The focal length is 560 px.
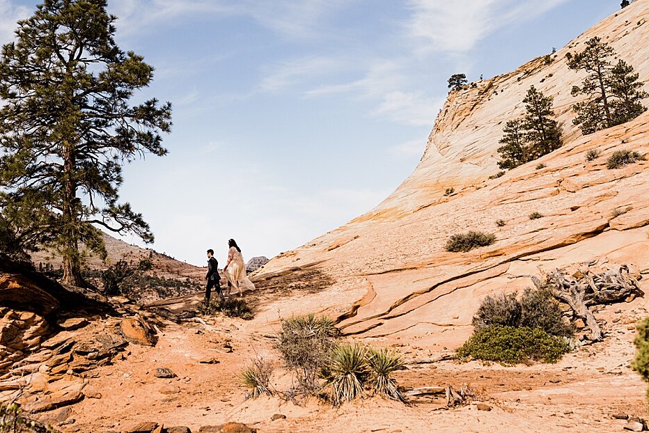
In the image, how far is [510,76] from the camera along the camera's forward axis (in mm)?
74588

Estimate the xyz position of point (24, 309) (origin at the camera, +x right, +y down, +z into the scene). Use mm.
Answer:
(-8596, 2706, 15064)

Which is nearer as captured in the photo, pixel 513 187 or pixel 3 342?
pixel 3 342

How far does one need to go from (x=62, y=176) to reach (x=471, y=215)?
20.1 meters

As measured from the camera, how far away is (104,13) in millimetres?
18001

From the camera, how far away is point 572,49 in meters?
68.5

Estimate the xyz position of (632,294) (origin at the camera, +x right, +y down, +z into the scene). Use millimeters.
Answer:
(7892, 1906, 17368)

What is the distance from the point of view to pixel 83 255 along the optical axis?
1656 cm

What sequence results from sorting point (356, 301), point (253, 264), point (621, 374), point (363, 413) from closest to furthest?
point (363, 413)
point (621, 374)
point (356, 301)
point (253, 264)

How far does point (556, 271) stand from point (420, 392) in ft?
26.5

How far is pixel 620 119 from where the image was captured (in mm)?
42220

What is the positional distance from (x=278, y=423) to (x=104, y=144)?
38.6 feet

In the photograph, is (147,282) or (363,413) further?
(147,282)

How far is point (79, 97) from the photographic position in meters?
17.4

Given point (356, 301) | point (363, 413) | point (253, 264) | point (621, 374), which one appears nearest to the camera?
point (363, 413)

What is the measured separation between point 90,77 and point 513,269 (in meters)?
15.2

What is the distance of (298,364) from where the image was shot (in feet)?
41.8

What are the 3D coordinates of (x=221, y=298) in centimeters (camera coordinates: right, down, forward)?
(-402, 308, 2135)

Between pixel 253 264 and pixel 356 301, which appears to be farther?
pixel 253 264

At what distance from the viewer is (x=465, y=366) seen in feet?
48.9

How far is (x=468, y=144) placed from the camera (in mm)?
59821

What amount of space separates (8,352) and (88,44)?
1053 centimetres

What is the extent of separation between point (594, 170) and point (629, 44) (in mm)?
35210
